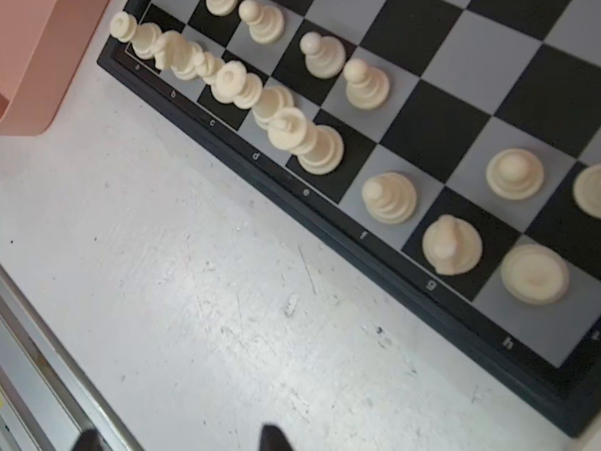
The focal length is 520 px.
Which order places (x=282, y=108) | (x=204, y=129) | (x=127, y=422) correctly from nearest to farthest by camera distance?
(x=282, y=108)
(x=204, y=129)
(x=127, y=422)

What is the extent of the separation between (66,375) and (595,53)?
0.28m

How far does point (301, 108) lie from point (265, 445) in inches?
6.09

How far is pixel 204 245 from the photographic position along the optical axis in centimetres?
25.8

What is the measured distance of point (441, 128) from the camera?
20.4cm

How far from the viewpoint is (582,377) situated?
0.619ft

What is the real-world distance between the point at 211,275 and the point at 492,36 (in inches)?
5.97

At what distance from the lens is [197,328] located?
0.26m

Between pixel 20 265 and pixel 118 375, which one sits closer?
pixel 118 375

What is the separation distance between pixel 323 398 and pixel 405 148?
103 millimetres

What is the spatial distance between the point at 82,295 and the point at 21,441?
90 mm

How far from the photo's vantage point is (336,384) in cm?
23.4

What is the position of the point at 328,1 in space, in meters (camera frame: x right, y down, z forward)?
(0.011, -0.089, 0.220)

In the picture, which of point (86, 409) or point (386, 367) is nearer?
point (386, 367)

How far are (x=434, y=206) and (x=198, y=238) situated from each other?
4.44 inches

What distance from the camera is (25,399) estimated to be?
11.46 inches

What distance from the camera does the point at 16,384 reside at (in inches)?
11.59

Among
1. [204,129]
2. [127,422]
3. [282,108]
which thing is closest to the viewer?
[282,108]

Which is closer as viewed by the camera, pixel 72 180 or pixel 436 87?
pixel 436 87

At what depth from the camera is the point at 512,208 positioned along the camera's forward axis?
197 mm

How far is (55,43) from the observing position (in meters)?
0.26

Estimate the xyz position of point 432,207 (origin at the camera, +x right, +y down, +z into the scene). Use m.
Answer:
(0.044, -0.007, 0.204)

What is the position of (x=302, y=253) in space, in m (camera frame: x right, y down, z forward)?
(-0.002, 0.011, 0.241)
